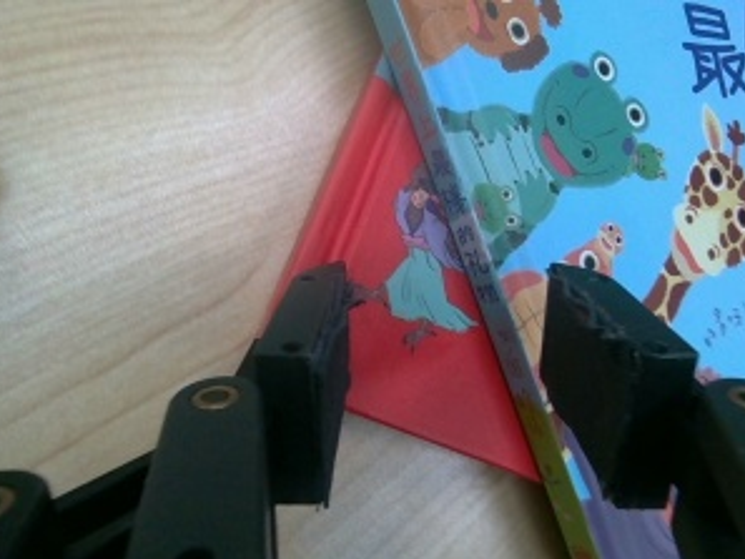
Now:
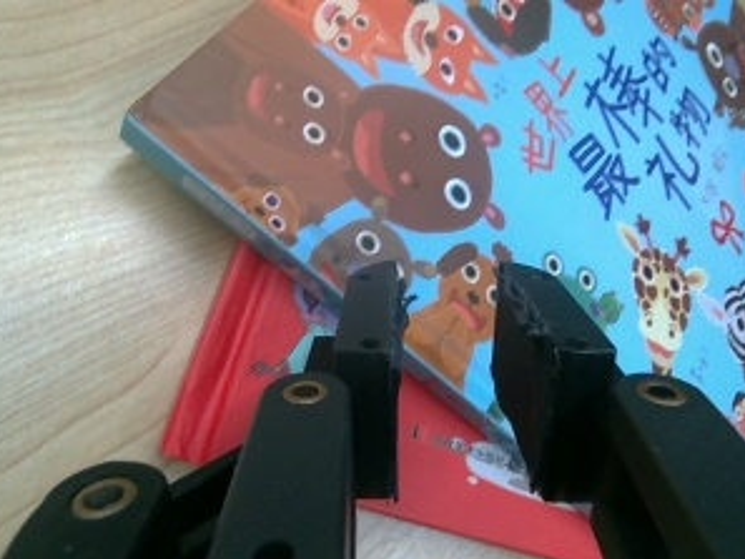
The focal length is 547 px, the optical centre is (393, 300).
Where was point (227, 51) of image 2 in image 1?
out of view
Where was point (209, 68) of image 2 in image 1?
out of view
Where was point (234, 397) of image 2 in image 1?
hidden
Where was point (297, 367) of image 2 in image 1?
[395, 293]
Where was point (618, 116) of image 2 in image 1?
out of view
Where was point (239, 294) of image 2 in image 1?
[337, 209]
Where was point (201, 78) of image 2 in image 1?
out of view
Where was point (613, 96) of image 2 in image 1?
out of view
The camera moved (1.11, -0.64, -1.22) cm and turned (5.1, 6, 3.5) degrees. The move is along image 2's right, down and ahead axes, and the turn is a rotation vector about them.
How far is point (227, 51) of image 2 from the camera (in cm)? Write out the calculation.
Match in image 1: out of view, so can't triangulate
Depth by eye ≈ 11.1 cm
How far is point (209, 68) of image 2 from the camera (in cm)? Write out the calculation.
Match in image 1: out of view, so can't triangulate
Depth by eye ≈ 10.6 cm
